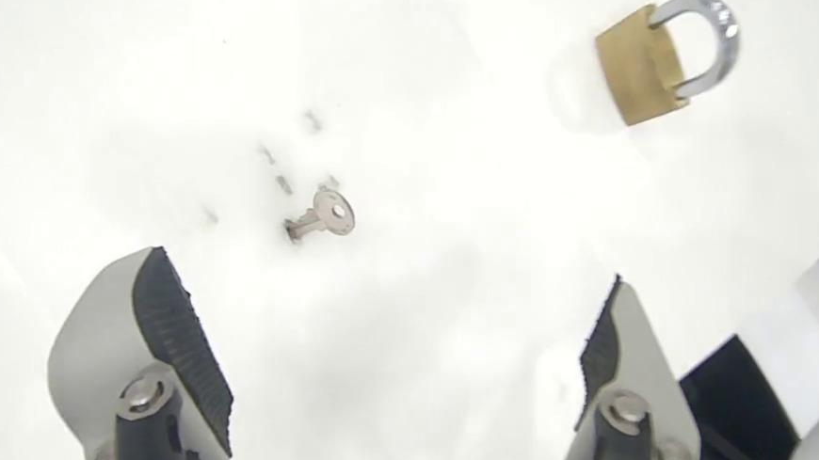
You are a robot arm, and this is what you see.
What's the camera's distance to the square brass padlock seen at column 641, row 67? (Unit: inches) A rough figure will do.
about 7 inches

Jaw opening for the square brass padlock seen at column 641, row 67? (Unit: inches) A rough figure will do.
about 2 inches

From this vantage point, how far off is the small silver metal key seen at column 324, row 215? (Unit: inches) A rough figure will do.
about 7 inches

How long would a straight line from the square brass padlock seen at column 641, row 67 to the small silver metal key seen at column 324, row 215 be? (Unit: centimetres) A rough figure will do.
about 15 centimetres

